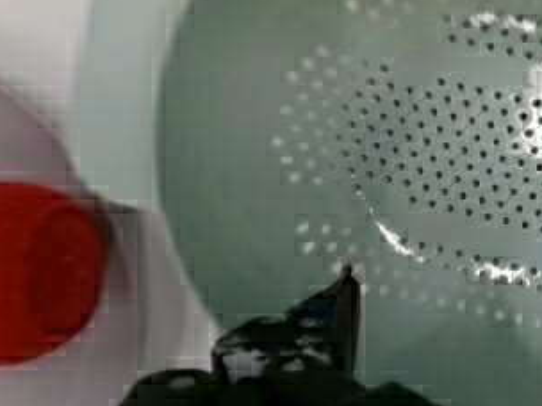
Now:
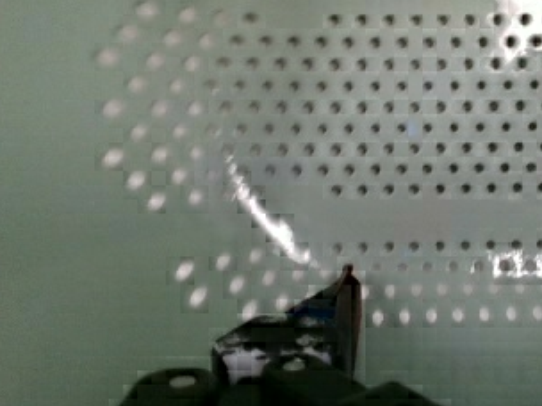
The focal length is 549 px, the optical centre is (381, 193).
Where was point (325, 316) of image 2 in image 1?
on the gripper
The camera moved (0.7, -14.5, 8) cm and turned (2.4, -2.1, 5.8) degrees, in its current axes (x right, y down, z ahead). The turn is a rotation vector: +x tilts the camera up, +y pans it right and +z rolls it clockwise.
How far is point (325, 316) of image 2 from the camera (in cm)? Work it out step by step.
In image 1: it moves with the camera, so can't triangulate
Depth by eye ≈ 12.7 cm
